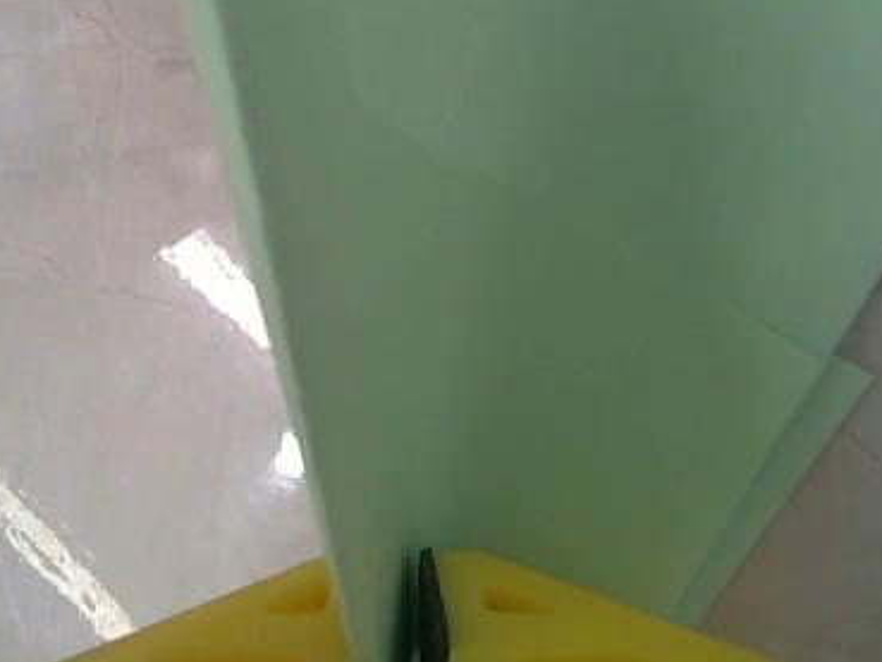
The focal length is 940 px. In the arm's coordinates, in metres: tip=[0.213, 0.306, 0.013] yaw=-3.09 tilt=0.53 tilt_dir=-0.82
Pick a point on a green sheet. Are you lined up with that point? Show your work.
Green sheet: pixel (593, 99)
Spot straight below the gripper: (405, 598)
Error right in the picture ~ 0.018 m
Error up in the picture ~ 0.048 m
Picture right, in the arm's axes = (cos(yaw), sin(yaw)) = (cos(-3.09), sin(-3.09)) = (-0.999, -0.052)
Picture up, in the arm's axes = (-sin(yaw), cos(yaw)) = (0.052, -0.999)
Move = error right * picture right + error up * picture up = 0.018 * (-0.999, -0.052) + 0.048 * (0.052, -0.999) = (-0.015, -0.049) m
New position = tip + move = (0.213, 0.306) + (-0.015, -0.049) = (0.198, 0.257) m
Distance to move = sqrt((-0.015)**2 + (-0.049)**2) = 0.051 m
Lined up (within 0.02 m)? 0.051 >= 0.02, so no
